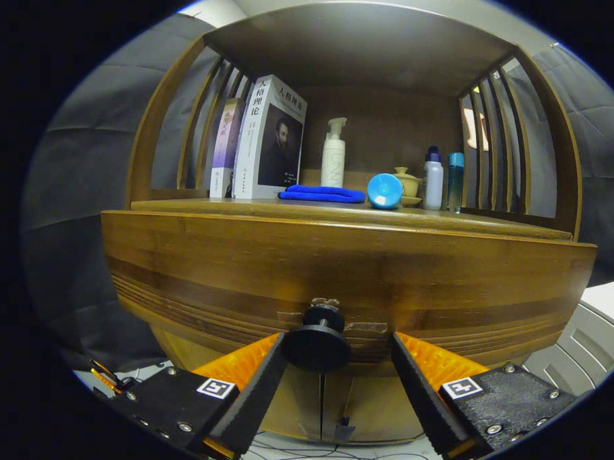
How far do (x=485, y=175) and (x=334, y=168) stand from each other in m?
0.306

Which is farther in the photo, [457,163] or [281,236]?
[457,163]

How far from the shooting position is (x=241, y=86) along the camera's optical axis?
40.3 centimetres

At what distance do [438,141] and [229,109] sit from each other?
1.587ft

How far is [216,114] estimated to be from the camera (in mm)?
359

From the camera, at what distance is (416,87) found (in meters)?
0.408

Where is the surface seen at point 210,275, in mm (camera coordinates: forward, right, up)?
(169, -81, -41)

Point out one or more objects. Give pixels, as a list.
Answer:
- drawer knob (316, 343)
- countertop (340, 209)

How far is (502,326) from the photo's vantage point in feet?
0.393

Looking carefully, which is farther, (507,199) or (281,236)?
(507,199)

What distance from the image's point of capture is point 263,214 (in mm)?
153

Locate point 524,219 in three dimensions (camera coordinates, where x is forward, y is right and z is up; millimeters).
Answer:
(206, 309, 25)

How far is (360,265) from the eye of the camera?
0.455 ft

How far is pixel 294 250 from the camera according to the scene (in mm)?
147

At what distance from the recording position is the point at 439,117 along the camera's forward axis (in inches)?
16.84

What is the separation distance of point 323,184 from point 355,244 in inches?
11.86

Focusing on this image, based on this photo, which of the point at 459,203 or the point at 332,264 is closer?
the point at 332,264

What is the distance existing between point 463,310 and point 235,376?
0.162 m
